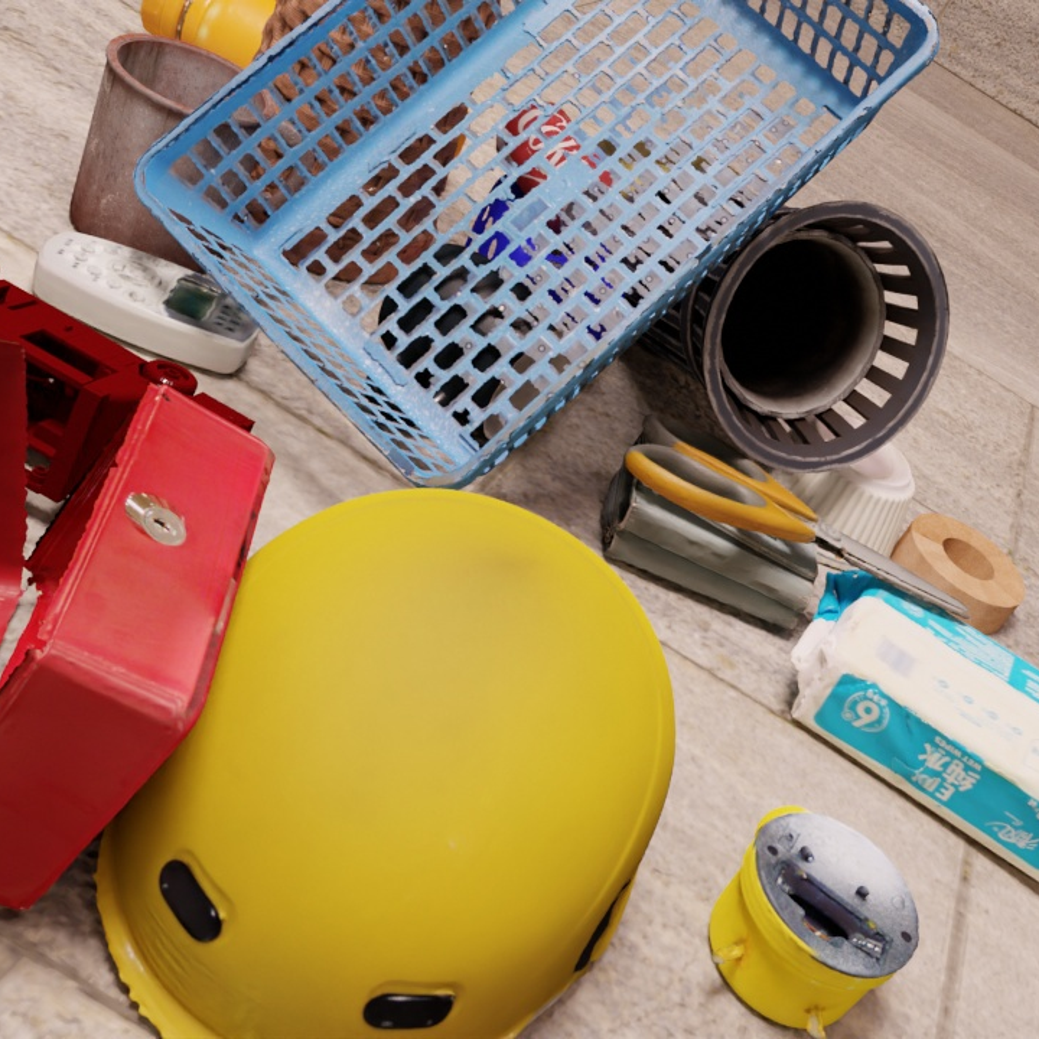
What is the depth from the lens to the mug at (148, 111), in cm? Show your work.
Edges: (181, 41), (132, 247)
Real size parallel to the image plane ≈ 12.3 cm
Size in pixels = √((181 - 132)² + (247 - 41)²) = 212 px
Focal length ≈ 1320 px
Depth = focal length × real size / size in pixels = 1320 × 12.3 / 212 = 76.6 cm
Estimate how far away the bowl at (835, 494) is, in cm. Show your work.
Edges: (772, 474), (912, 474)
Real size parallel to the image plane ≈ 9.6 cm
Size in pixels = 912 - 772 = 140 px
Depth = focal length × real size / size in pixels = 1320 × 9.6 / 140 = 90.5 cm
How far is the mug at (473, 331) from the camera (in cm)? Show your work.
Edges: (413, 270), (538, 395)
Real size parallel to the image plane ≈ 10.4 cm
Size in pixels = √((538 - 413)² + (395 - 270)²) = 177 px
Depth = focal length × real size / size in pixels = 1320 × 10.4 / 177 = 77.6 cm
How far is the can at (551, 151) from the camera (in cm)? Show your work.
Edges: (507, 121), (597, 199)
Real size parallel to the image plane ≈ 7.7 cm
Size in pixels = √((597 - 507)² + (199 - 121)²) = 119 px
Depth = focal length × real size / size in pixels = 1320 × 7.7 / 119 = 85.4 cm
